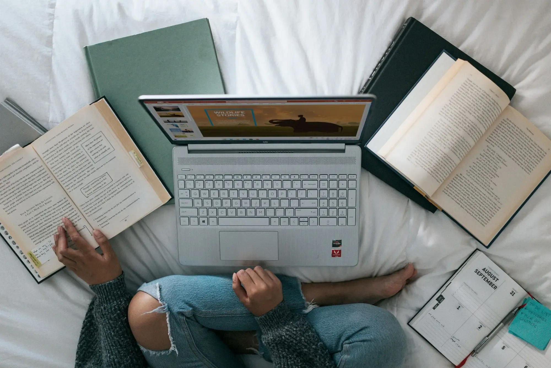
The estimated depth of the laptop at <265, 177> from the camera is 107.0 centimetres.
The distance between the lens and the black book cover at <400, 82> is 108.7 centimetres.
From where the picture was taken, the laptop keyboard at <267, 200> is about 107.3 centimetres away.
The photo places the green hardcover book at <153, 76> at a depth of 110.8 centimetres.
